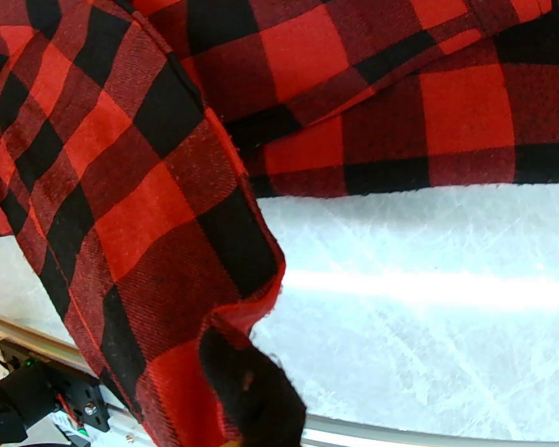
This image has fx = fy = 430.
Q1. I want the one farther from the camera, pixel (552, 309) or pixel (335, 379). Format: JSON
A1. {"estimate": "pixel (335, 379)"}

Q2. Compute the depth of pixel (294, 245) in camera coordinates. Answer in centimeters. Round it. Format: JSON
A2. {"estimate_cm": 24}

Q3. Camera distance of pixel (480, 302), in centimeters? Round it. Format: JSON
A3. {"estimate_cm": 20}

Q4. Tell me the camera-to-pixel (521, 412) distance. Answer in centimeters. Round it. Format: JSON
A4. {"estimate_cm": 20}

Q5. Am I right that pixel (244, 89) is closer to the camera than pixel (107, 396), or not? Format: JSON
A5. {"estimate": true}

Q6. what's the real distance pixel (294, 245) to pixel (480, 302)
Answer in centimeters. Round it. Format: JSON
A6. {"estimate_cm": 11}

